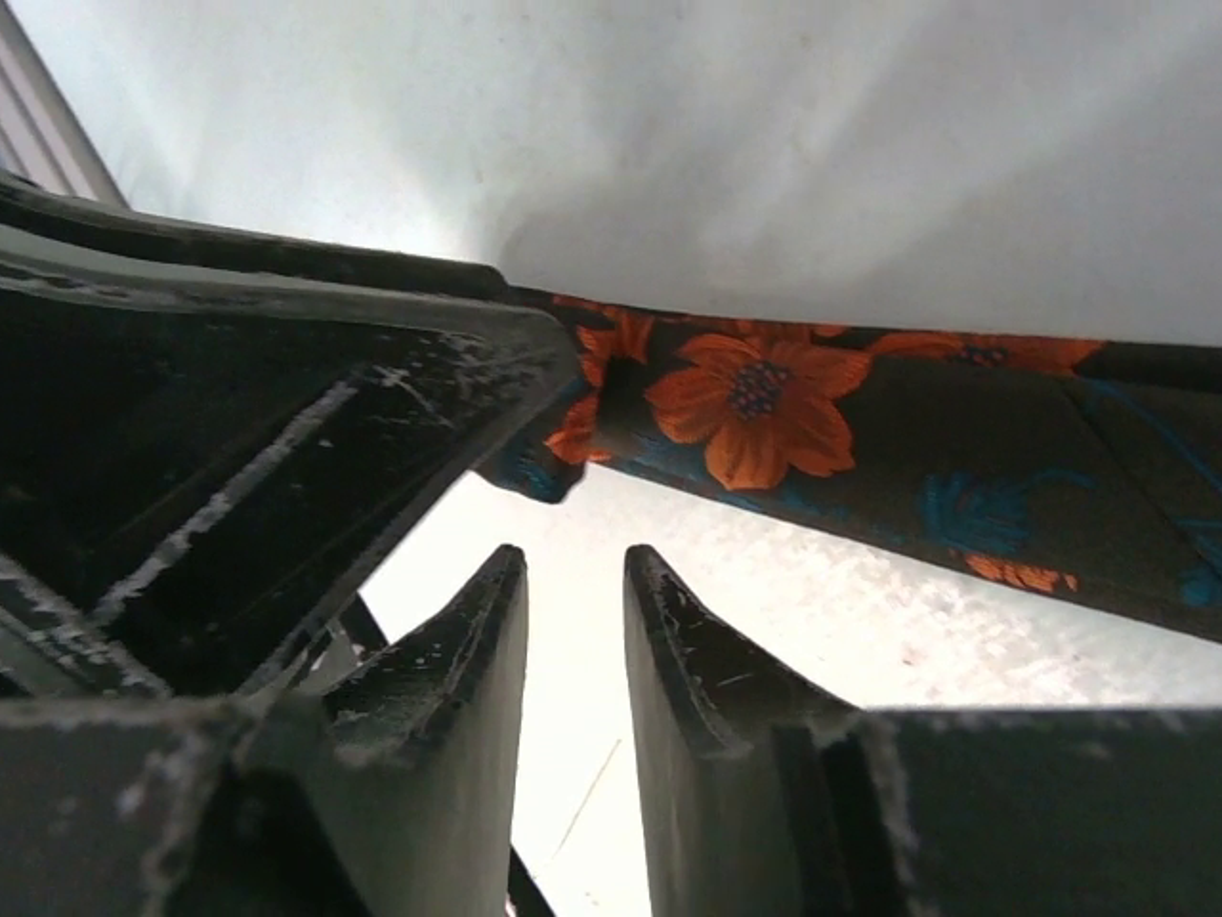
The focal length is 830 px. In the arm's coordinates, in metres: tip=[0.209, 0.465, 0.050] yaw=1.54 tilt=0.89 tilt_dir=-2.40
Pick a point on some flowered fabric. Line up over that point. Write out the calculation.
Flowered fabric: at (1133, 478)
Where the gripper would land: (697, 499)
Error right in the picture ≈ 0.079 m
Error up in the picture ≈ 0.024 m
Picture right, in the arm's axes = (cos(yaw), sin(yaw)) = (cos(1.54), sin(1.54)) = (0.031, 1.000)
Picture up, in the arm's axes = (-sin(yaw), cos(yaw)) = (-1.000, 0.031)
Move = error right × picture right + error up × picture up = 0.079 × (0.031, 1.000) + 0.024 × (-1.000, 0.031) = (-0.022, 0.080) m
Target = tip + move = (0.209, 0.465) + (-0.022, 0.080) = (0.187, 0.545) m
Distance to move = √((-0.022)² + 0.080²) = 0.083 m
Lined up to begin with (within 0.02 m)? 0.083 ≥ 0.02, so no
